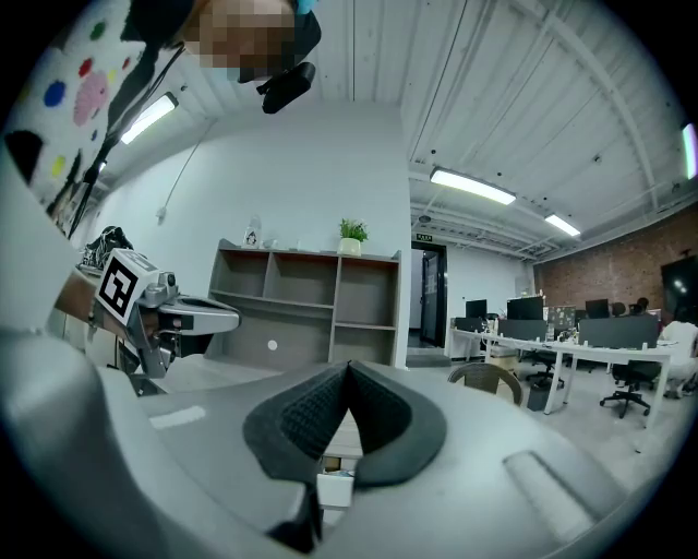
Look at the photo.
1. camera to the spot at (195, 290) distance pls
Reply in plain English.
Depth: 77.4 centimetres.
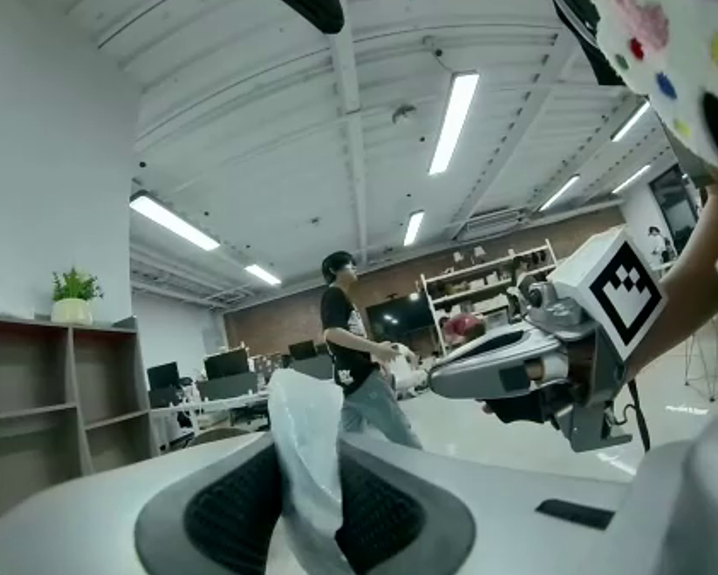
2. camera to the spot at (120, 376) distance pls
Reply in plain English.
Depth: 62.6 centimetres.
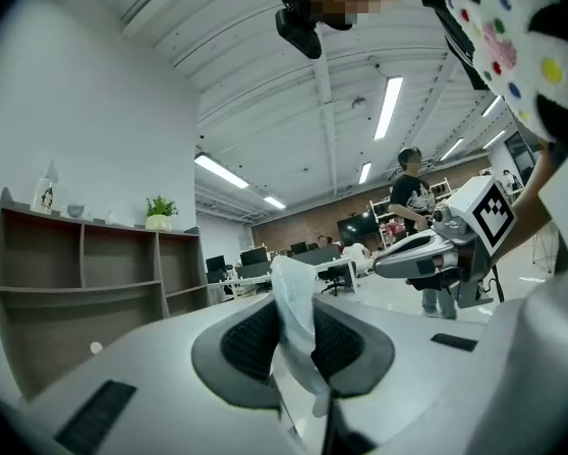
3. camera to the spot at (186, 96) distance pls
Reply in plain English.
Depth: 103.4 centimetres.
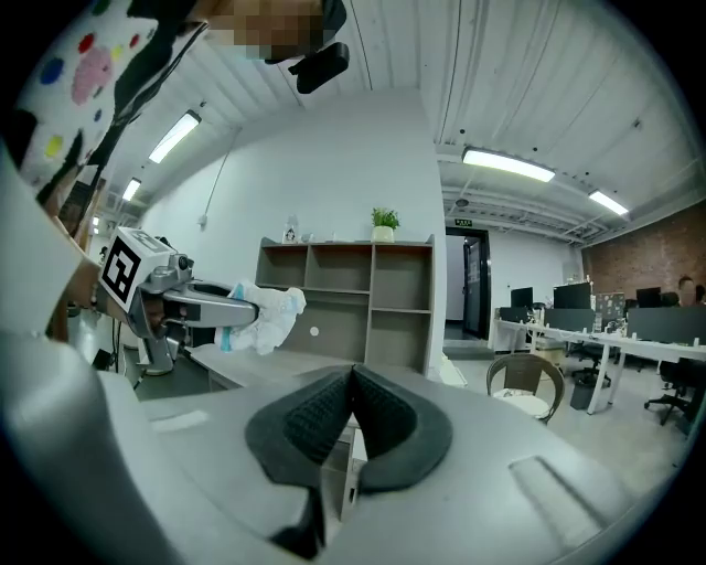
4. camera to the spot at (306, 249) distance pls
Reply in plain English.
Depth: 84.8 centimetres.
